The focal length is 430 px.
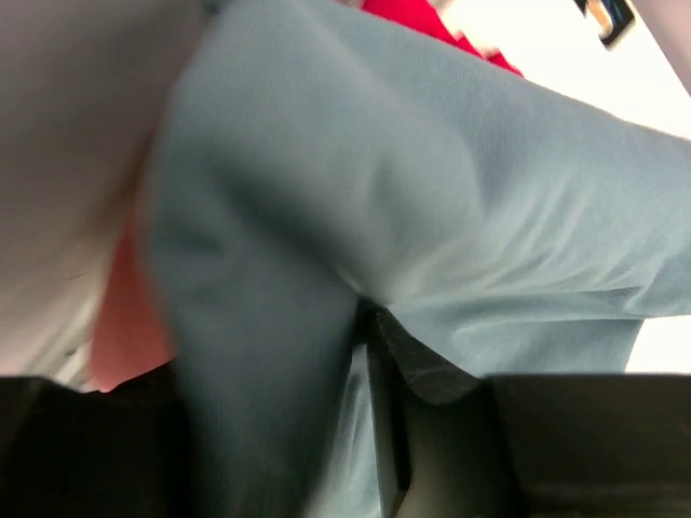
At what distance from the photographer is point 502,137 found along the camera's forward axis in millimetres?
154

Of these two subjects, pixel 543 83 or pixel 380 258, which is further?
pixel 543 83

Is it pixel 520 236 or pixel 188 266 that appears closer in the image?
pixel 188 266

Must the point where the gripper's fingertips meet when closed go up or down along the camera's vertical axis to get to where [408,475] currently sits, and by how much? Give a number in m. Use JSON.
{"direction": "down", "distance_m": 0.017}

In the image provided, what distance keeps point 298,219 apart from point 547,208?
4.14 inches

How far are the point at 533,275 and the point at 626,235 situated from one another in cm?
5.4

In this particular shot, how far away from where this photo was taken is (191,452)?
2.52 inches

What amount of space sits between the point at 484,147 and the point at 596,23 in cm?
26.3

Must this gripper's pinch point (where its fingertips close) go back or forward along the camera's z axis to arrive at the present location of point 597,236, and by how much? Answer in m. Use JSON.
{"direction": "forward", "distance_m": 0.034}

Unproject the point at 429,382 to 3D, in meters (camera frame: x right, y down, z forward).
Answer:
(0.017, 0.022, 0.077)

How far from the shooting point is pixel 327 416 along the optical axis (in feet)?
0.38

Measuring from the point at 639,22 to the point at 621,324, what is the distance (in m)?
0.25

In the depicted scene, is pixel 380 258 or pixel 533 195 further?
pixel 533 195

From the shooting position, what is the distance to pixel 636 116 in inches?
13.39

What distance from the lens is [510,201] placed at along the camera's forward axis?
0.16m

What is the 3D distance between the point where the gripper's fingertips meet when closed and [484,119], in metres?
0.09

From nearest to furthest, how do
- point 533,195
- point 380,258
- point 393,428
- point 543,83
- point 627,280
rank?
point 393,428, point 380,258, point 533,195, point 627,280, point 543,83

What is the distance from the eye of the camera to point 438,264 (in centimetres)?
15.2

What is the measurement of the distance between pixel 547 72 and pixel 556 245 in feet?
0.71

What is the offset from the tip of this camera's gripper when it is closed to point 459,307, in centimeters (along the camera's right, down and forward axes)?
(5.6, 0.2, 2.7)

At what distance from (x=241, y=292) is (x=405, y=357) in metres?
0.04

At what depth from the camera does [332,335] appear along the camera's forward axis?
12.3 centimetres

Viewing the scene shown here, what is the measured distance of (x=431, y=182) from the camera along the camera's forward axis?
139 millimetres

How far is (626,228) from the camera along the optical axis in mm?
190

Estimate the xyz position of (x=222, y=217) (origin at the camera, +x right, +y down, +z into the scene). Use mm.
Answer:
(-30, -12, 110)

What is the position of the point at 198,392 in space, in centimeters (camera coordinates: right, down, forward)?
(-2.3, 2.2, 7.1)

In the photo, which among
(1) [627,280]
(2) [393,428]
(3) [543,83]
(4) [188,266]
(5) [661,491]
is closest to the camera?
(5) [661,491]
